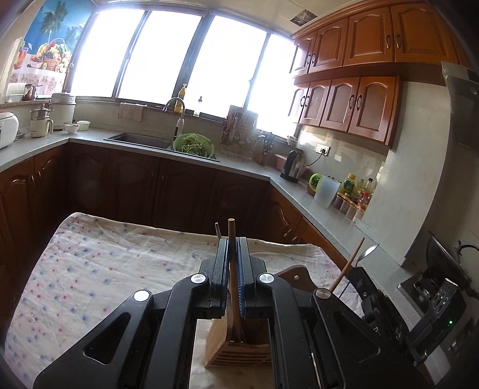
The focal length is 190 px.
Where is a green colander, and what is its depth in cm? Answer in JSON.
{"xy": [194, 145], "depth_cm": 131.3}
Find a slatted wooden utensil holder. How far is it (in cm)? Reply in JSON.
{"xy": [239, 350], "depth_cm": 14.7}
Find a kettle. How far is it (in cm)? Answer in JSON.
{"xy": [292, 166], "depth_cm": 129.5}
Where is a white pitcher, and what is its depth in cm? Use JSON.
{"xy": [326, 191], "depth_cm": 95.4}
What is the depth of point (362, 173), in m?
1.041
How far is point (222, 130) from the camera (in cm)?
156.4
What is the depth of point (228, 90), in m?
1.606
